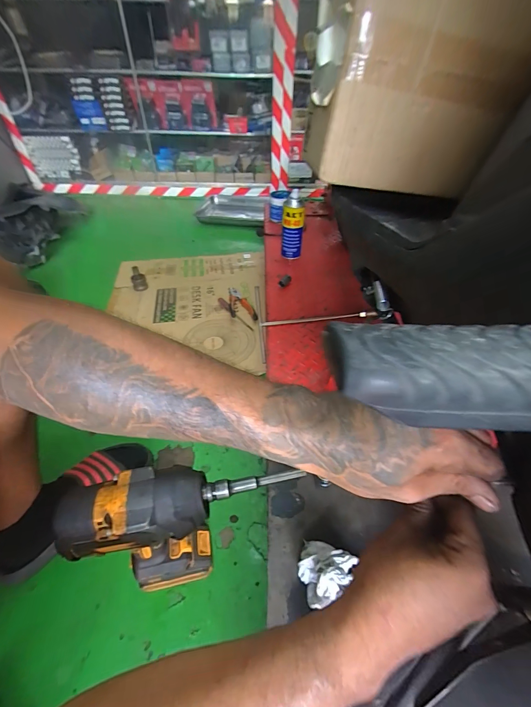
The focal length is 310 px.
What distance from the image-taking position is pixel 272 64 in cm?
129.9

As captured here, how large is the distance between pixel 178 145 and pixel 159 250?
0.63 m

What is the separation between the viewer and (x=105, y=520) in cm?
32.2

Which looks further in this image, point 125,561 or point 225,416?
point 125,561

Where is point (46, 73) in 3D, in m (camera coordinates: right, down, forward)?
(-1.156, -1.478, 1.630)

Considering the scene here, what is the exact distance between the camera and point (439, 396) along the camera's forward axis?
83 millimetres

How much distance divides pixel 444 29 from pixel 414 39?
0.03m

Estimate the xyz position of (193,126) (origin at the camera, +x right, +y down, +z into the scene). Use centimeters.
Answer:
(-37.3, -117.3, 160.0)

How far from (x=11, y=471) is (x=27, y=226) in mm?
1163

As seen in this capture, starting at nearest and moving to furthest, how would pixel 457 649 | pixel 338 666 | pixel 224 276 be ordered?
pixel 338 666 < pixel 457 649 < pixel 224 276

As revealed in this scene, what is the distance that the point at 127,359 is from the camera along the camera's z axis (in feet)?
0.71

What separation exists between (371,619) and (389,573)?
3.1 cm

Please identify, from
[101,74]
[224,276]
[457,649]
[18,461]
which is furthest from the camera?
[101,74]

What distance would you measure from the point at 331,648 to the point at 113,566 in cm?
46.3

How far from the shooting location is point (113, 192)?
178.0 cm

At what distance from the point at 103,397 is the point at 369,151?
368mm

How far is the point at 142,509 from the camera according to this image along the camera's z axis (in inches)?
12.85

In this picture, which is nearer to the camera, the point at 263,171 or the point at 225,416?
the point at 225,416

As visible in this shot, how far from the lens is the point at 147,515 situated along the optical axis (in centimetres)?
32.4

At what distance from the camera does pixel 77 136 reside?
162.9 centimetres

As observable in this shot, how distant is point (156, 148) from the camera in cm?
170.1

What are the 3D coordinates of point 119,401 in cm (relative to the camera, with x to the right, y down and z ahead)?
(-10.1, 3.3, 21.3)

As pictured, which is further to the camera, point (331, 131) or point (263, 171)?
point (263, 171)
